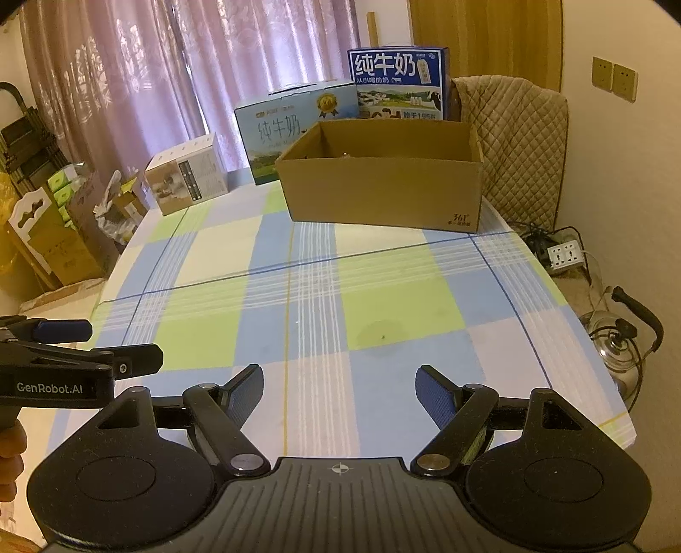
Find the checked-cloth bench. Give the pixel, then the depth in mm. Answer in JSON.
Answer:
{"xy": [324, 297], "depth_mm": 438}

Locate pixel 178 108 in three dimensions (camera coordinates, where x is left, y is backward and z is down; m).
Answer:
(0.828, -1.272, -0.954)

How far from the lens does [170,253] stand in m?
0.576

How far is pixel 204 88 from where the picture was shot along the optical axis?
1225 millimetres

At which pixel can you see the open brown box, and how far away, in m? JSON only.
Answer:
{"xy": [378, 192], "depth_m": 0.481}

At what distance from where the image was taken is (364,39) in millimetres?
1066

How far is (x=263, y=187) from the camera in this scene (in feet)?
2.301

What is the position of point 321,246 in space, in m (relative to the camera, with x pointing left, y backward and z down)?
(0.031, -0.518, -0.080)

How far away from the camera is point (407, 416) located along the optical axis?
0.302 meters

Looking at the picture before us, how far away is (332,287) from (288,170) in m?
0.213

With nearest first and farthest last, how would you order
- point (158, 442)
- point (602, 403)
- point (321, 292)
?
point (158, 442) → point (602, 403) → point (321, 292)

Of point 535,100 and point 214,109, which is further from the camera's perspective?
point 214,109

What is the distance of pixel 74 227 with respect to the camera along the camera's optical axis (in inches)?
35.45

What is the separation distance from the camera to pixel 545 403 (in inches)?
2.87

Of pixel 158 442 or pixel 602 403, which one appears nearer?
pixel 158 442

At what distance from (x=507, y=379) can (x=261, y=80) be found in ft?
5.291

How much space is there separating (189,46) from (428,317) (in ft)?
5.238

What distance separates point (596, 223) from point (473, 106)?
49.9 cm

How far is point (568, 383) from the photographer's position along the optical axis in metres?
0.283
